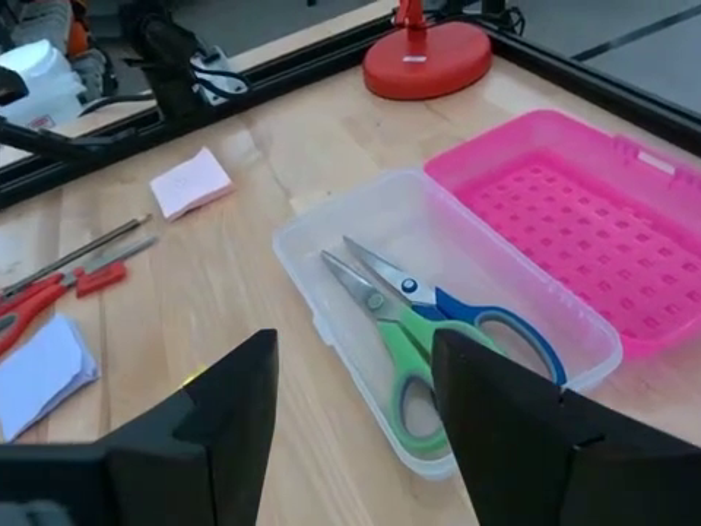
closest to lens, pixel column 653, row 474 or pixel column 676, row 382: pixel column 653, row 474
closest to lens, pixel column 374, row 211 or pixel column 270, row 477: pixel column 270, row 477
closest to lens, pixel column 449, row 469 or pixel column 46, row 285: pixel column 449, row 469
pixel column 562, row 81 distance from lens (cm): 49
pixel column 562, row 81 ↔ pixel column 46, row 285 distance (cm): 53
